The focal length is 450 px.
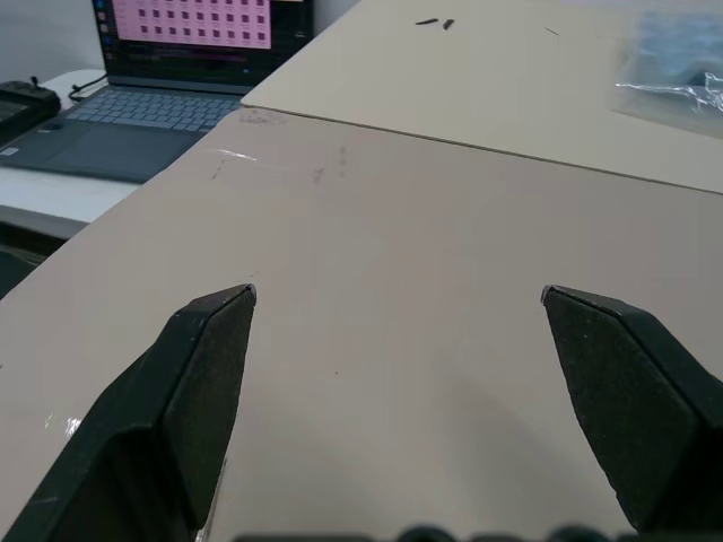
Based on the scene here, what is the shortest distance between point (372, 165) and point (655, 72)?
10.05 inches

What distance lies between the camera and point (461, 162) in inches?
10.92

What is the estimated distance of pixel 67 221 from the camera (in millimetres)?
451

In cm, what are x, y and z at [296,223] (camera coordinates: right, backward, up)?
(-3.4, -22.8, 2.5)

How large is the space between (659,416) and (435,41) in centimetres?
44.9

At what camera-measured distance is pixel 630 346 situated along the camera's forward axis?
0.236 feet

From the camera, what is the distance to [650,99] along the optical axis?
338 millimetres

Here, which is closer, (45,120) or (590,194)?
(590,194)

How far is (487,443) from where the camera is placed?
13.3 cm

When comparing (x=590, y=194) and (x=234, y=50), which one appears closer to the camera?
(x=590, y=194)

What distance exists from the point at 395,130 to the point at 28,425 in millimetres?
252

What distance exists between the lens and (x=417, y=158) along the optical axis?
0.912ft

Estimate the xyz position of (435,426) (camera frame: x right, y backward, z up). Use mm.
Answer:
(23, -143, -49)

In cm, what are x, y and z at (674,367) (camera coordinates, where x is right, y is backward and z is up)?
(4.6, -6.6, -1.4)

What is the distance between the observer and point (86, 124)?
0.590m

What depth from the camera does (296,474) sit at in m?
0.132

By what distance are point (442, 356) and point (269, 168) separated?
158 millimetres

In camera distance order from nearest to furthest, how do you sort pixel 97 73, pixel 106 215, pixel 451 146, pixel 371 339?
pixel 371 339, pixel 106 215, pixel 451 146, pixel 97 73

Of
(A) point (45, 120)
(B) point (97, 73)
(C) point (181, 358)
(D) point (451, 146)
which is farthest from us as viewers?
(B) point (97, 73)

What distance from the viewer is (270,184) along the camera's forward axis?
0.252 meters

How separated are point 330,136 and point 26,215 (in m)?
0.372

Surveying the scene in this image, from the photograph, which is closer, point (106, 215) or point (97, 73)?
point (106, 215)
